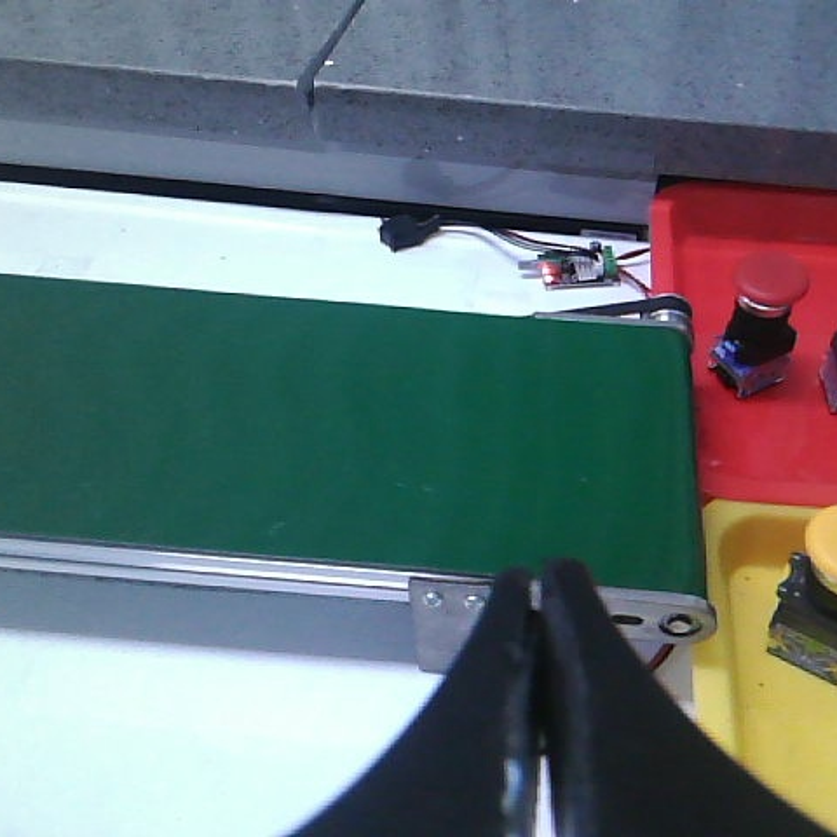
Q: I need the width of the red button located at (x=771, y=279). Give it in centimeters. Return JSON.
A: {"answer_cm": 3.5}
